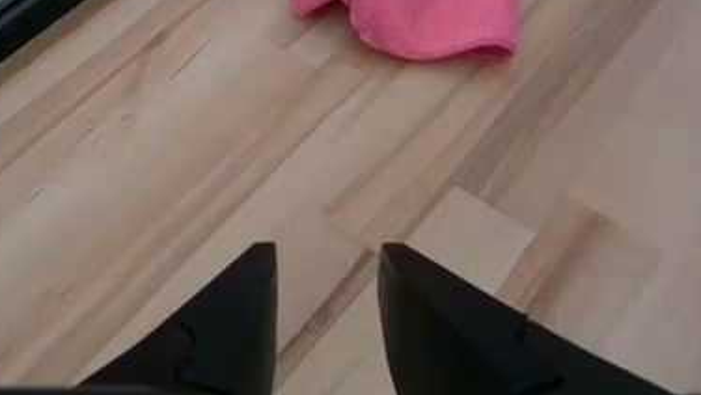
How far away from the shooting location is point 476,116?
31.0 centimetres

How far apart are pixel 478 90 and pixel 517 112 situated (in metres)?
0.02

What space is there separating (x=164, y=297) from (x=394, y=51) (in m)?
0.17

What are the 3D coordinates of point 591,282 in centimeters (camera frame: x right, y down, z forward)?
(10.0, 3.5, 26.8)

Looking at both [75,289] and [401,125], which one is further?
[401,125]

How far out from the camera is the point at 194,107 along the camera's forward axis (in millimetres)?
312

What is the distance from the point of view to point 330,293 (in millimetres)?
263

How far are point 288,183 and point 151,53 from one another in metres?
0.12

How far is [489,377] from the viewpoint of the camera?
0.07m

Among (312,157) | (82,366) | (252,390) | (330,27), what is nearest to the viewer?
(252,390)

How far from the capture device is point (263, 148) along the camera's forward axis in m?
0.30

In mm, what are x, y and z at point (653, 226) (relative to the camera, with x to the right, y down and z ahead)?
(131, 12, 281)

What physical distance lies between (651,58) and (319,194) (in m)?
0.19

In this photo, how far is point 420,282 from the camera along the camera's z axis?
0.289ft

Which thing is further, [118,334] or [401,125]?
[401,125]

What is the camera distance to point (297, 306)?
260mm

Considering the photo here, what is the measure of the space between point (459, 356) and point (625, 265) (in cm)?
22.5

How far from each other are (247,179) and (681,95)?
218 millimetres

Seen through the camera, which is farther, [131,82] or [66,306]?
[131,82]

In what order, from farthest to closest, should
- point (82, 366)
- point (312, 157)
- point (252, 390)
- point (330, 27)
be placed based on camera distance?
point (330, 27), point (312, 157), point (82, 366), point (252, 390)

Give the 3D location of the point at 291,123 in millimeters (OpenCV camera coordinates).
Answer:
(-31, -38, 307)

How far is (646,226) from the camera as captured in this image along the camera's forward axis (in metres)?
0.28

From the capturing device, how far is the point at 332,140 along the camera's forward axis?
30.2cm
